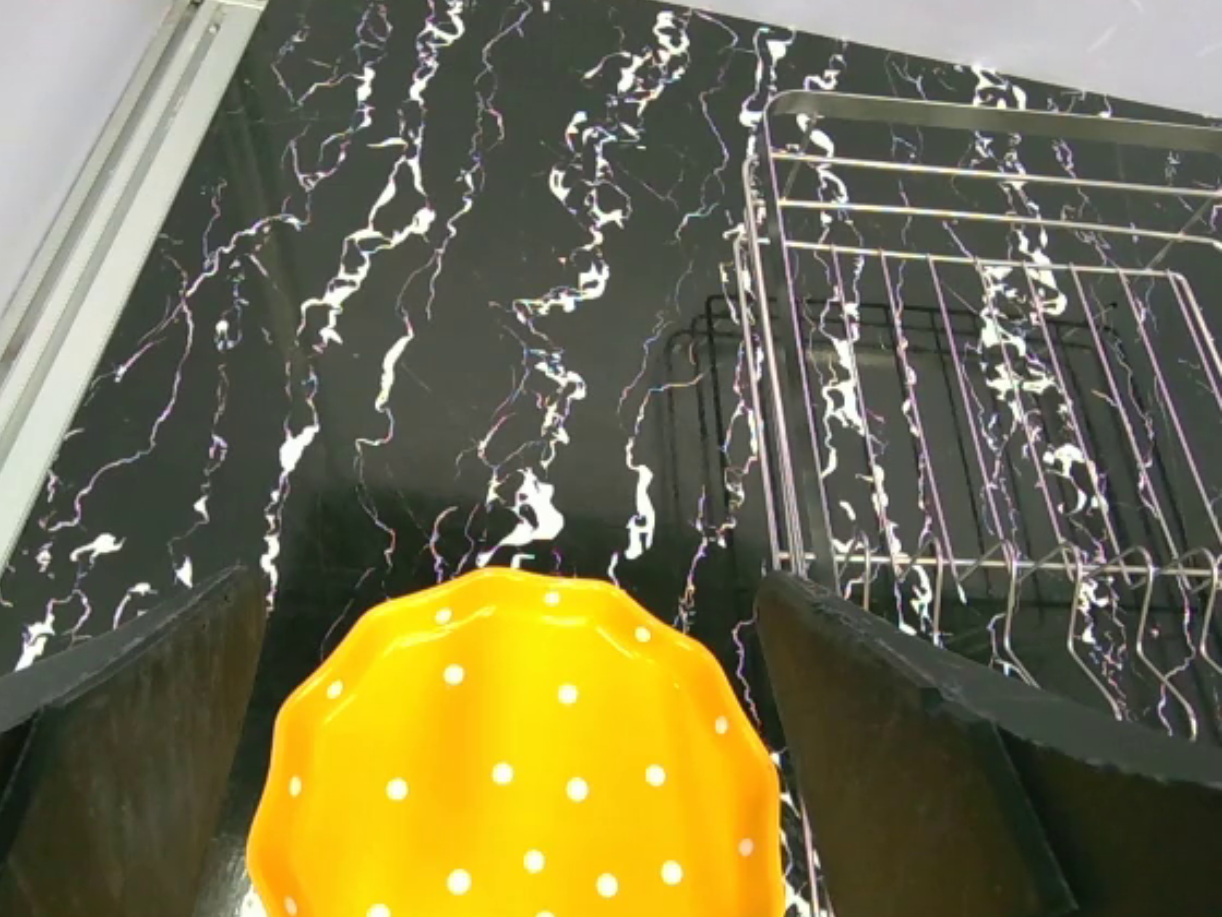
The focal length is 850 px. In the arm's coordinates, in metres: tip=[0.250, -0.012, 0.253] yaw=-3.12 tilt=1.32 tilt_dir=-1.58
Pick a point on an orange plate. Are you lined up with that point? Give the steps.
Orange plate: pixel (520, 802)
Where the gripper would land if it went straight down: (468, 763)
Error right in the picture ~ 0.021 m
Error up in the picture ~ -0.014 m
Picture right, in the arm's axes = (cos(yaw), sin(yaw)) = (cos(-3.12), sin(-3.12)) = (-1.000, -0.022)
Picture up, in the arm's axes = (-sin(yaw), cos(yaw)) = (0.022, -1.000)
Move = error right * picture right + error up * picture up = 0.021 * (-1.000, -0.022) + (-0.014) * (0.022, -1.000) = (-0.021, 0.014) m
Goal = tip + move = (0.250, -0.012) + (-0.021, 0.014) = (0.229, 0.002) m
Length of the move = sqrt((-0.021)**2 + 0.014**2) = 0.025 m
Lined up (within 0.02 m)? 0.025 >= 0.02, so no
